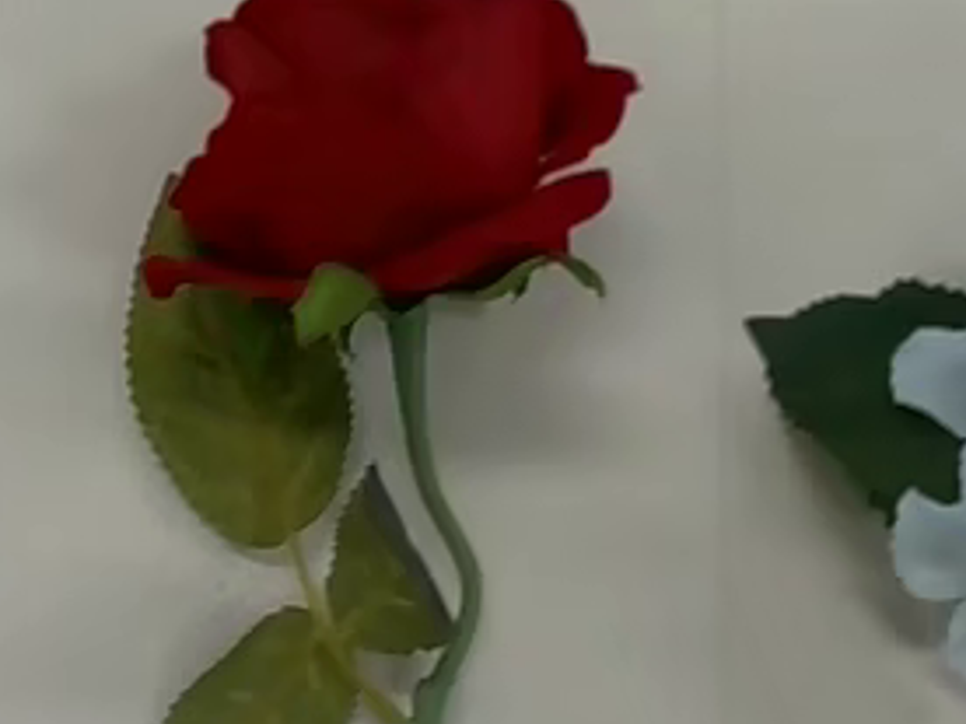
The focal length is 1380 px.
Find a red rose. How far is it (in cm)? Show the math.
Position in the image: (442, 124)
Edge pixels: (222, 125), (611, 136)
Size in pixels = sqrt((611 - 222)^2 + (136 - 125)^2) = 389 px
True size ≈ 7.1 cm
Distance from the camera = focal length * true size / size in pixels = 1380 * 7.1 / 389 = 25.2 cm
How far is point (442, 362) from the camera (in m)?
0.298
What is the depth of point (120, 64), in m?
0.290
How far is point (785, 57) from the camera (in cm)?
34.0
